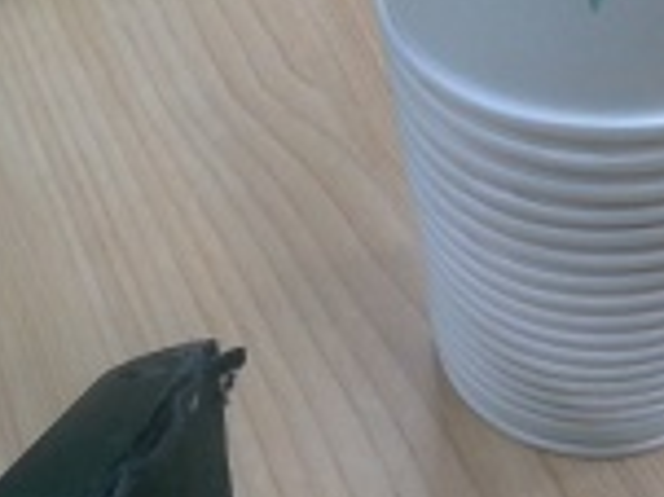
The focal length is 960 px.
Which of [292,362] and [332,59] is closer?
[292,362]

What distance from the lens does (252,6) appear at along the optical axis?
31.2 cm

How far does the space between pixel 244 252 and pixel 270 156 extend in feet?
0.110

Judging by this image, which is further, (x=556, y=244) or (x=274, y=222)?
(x=274, y=222)

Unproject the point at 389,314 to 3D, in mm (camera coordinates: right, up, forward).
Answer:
(14, -16, 228)

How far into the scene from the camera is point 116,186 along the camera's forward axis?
27.2 centimetres

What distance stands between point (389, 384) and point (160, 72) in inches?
5.24

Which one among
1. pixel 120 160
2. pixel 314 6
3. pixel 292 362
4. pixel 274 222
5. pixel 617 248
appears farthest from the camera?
pixel 314 6

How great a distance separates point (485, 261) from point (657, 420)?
0.056m

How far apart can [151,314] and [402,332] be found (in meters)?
0.062

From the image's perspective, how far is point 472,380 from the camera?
195 millimetres

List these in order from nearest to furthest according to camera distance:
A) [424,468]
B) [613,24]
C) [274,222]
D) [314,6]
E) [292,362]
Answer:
1. [613,24]
2. [424,468]
3. [292,362]
4. [274,222]
5. [314,6]

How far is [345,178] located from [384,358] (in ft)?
0.193

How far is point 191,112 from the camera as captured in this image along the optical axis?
286 millimetres

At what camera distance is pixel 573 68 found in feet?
0.394

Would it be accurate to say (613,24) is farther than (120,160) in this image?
No

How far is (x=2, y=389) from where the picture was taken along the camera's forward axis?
0.236m

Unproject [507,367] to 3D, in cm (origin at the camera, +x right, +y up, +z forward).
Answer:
(3.4, -2.3, 17.9)

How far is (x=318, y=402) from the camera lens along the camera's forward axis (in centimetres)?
21.6

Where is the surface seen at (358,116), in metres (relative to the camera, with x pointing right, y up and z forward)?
(0.008, 0.036, 0.272)

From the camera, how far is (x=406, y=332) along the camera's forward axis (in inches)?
8.80

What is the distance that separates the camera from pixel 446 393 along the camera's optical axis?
211mm

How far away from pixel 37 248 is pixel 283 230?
65 mm
